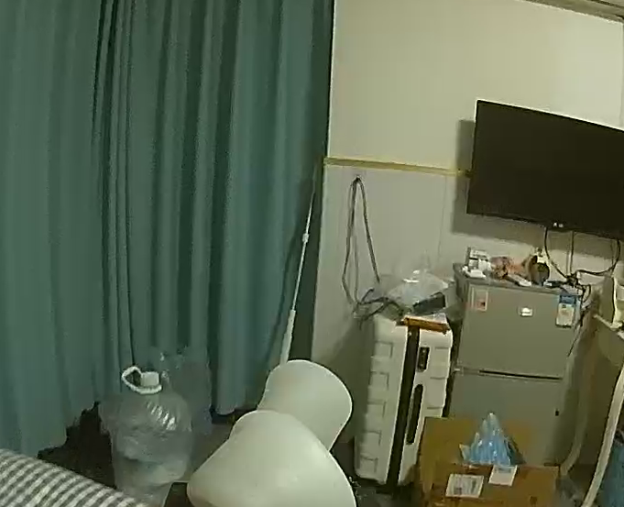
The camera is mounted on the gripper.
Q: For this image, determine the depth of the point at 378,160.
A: It's about 85.3 in away.
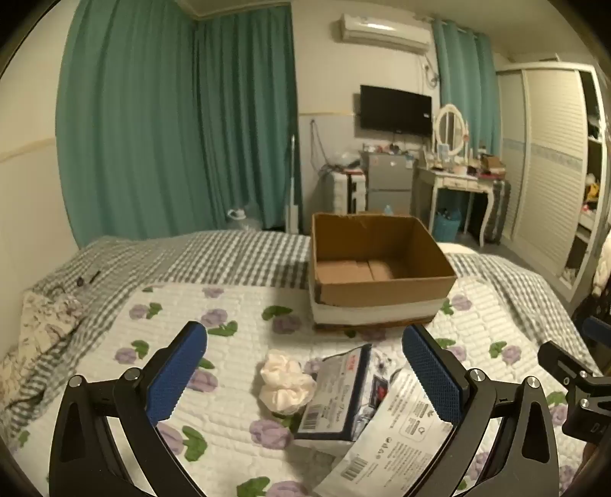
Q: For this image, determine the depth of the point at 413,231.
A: It's about 17.4 in away.
